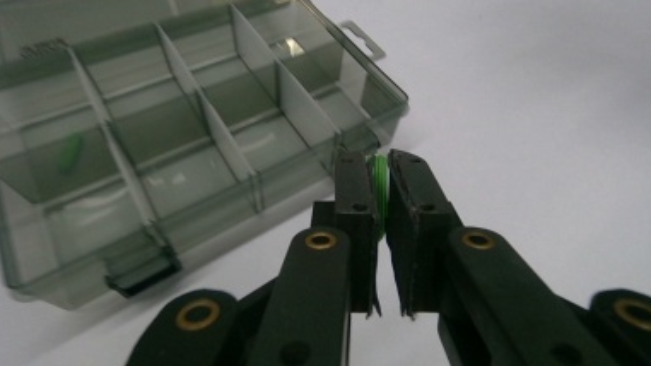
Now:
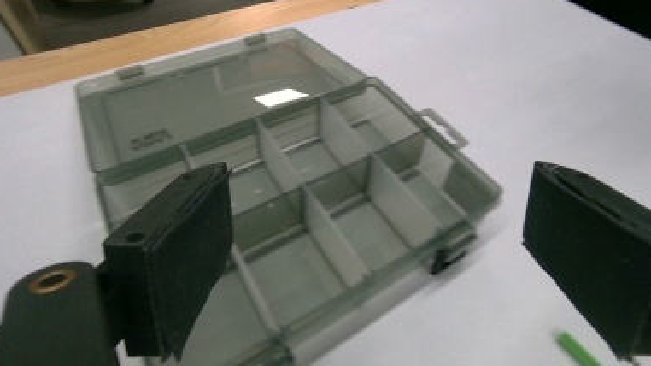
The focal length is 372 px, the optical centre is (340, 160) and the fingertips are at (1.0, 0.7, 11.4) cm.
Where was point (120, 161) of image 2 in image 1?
out of view
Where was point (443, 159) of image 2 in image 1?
[360, 72]
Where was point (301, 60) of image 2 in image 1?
out of view
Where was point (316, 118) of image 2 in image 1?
[232, 32]
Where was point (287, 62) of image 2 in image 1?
out of view
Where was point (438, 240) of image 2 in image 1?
[335, 139]
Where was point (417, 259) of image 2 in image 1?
[316, 159]
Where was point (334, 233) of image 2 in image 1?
[224, 134]
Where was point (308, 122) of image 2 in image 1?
[226, 38]
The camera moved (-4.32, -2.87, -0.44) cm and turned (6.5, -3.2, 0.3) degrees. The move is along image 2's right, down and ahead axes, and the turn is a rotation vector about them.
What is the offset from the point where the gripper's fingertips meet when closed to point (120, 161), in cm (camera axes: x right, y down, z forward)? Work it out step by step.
Match in image 1: out of view, so can't triangulate
Depth by eye ≈ 23.9 cm
Right of the camera ≈ -14.3 cm
Down from the camera ≈ 0.0 cm
Offset = (right, down, depth) - fingertips = (-14.3, 0.0, 23.9) - (1.0, 0.7, 11.4) = (-15.3, -0.7, 12.5) cm
Between the fingers? no
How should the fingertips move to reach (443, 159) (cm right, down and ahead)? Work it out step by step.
Match in image 1: (360, 72)
Lens distortion: small
Corrected for the turn = (360, 72) rotated by (-6.5, 3.2, -0.3) degrees = (380, 115)
Shift in x = 380 - 443 = -63 px
Pixels from centre = 380 - 340 = 40 px
Depth = (focal length · move right - pixels from centre · move ahead) / shift = (372 · (-4.32) - 40 · (-0.44)) / (-63) = (-1607.04 - (-17.6)) / (-63) = -1589.44 / (-63) = 25.2 cm
Right of the camera = (x - centre x) · depth / focal length = (443 - 340) · 25.2 / 372 = 7.0 cm
Down from the camera = (y - centre y) · depth / focal length = (159 - 160) · 25.2 / 372 = -0.1 cm
Offset = (right, down, depth) - fingertips = (7.0, -0.1, 25.2) - (1.0, 0.7, 11.4) = (6.0, -0.8, 13.8) cm
Between the fingers? no
